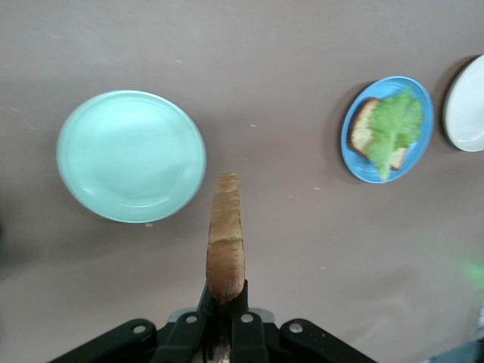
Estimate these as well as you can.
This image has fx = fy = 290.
**Question:** in the image, relative to the crinkly green lettuce leaf, is the blue plate at (131,156) left or right?
**Answer:** Left.

**Question:** Which way across the photo must the top bread slice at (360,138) be dragged so that it reaches the blue plate at (131,156)? Answer right or left.
**Answer:** Left.

**Question:** Can you confirm whether the blue plate at (131,156) is wider than 40 centimetres? Answer yes or no.
**Answer:** No.

